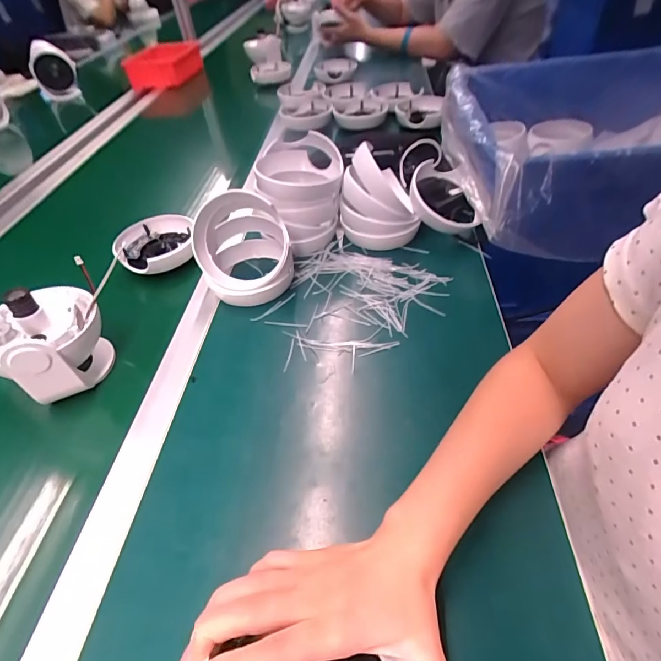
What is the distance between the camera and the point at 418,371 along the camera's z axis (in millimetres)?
430

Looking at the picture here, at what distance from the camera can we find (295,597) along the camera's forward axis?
9.11 inches

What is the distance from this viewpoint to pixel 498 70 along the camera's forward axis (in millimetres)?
765

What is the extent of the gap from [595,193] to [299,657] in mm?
562

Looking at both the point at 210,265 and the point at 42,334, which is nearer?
the point at 42,334

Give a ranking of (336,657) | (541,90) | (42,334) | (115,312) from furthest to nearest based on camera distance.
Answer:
(541,90) > (115,312) > (42,334) > (336,657)

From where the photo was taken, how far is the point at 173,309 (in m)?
0.593

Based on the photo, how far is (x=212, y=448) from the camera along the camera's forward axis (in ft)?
1.243

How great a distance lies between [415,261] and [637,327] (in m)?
0.323

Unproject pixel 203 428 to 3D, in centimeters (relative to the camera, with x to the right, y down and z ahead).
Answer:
(-12.4, 9.5, 39.6)

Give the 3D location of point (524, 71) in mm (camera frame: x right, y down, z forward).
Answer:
(367, -489, 770)

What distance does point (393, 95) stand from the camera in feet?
3.119

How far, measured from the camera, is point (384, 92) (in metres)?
0.946

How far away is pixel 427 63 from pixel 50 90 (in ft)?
3.885

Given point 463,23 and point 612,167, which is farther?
point 463,23

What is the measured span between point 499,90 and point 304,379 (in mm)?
702

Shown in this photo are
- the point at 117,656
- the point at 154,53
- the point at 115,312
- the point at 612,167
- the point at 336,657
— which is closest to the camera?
the point at 336,657

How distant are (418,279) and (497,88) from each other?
50.0cm

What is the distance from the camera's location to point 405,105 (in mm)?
935

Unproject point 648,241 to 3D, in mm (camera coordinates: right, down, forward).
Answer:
(188, -53, 241)

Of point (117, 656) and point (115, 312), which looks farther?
point (115, 312)

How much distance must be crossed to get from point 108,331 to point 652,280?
609mm

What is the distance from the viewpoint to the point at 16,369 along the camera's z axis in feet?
1.256
